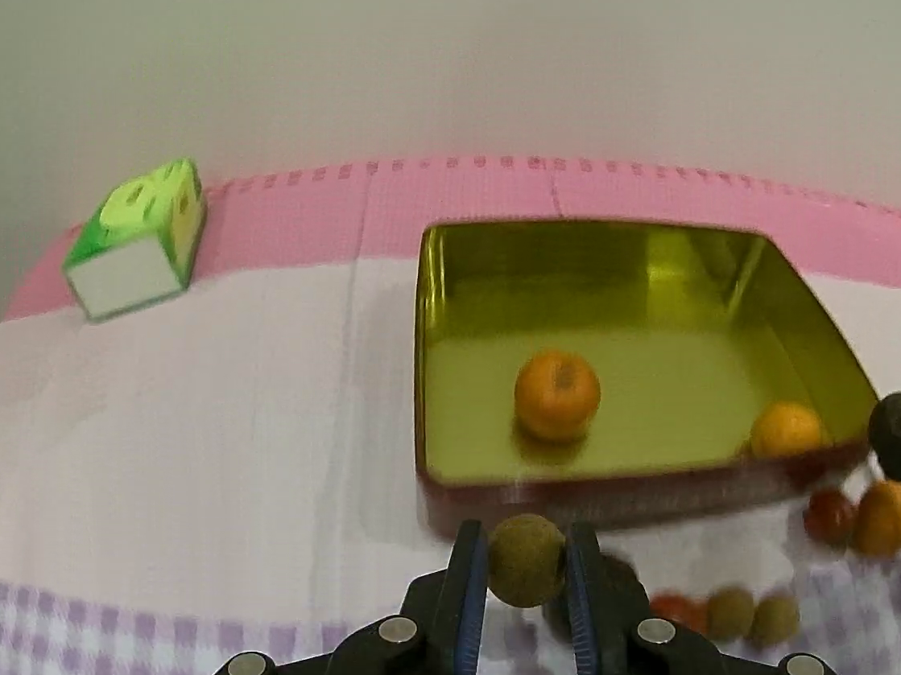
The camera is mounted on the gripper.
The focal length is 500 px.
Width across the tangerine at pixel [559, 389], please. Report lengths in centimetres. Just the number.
4.0
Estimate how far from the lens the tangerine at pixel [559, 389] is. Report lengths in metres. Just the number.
0.217
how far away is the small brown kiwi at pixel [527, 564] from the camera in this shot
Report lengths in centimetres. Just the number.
11.9
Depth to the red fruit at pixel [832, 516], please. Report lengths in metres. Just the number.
0.208
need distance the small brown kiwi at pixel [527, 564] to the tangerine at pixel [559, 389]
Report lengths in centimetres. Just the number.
11.0
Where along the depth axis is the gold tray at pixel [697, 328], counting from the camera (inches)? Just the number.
11.7
